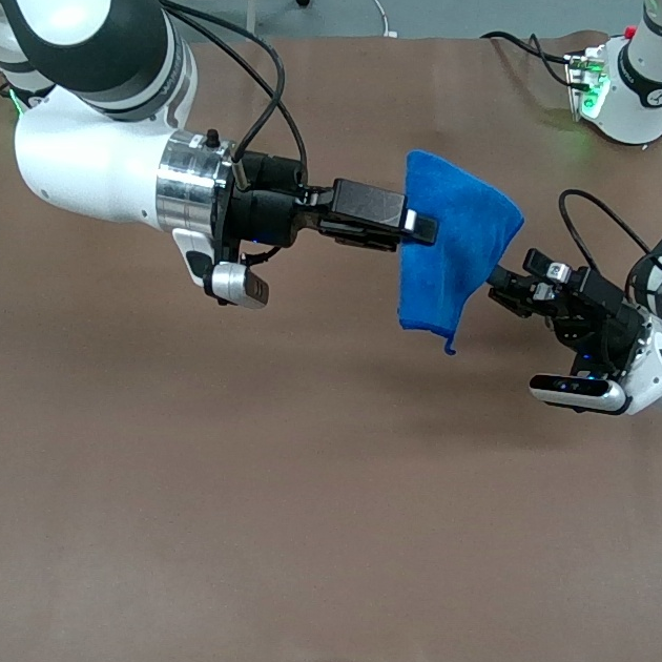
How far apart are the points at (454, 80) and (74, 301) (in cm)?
82.9
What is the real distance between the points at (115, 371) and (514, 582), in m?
0.720
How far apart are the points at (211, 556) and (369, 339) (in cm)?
42.9
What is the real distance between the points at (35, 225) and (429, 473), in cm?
83.6
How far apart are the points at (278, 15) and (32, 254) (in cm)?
168.9
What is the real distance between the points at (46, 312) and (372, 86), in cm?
74.2
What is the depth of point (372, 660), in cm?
97.6
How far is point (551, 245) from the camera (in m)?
1.211
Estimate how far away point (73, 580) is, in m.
1.032
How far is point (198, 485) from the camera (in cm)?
108.1
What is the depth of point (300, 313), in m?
1.181
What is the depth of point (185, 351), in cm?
116.1
